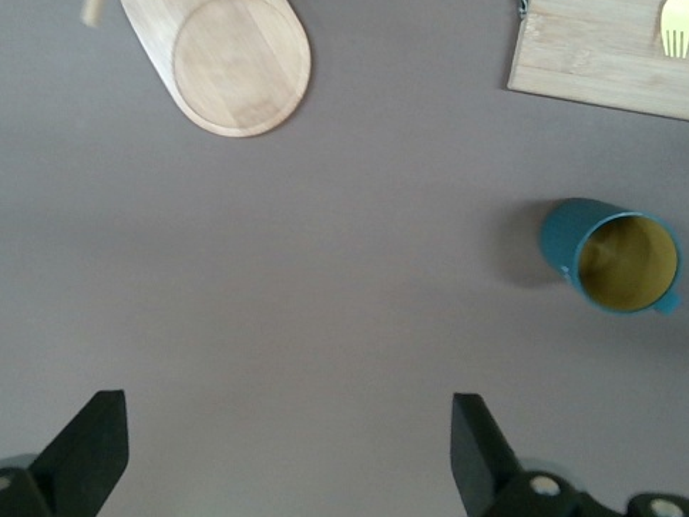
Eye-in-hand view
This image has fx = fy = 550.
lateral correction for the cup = 27.8cm right
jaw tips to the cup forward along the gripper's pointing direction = 33.6cm
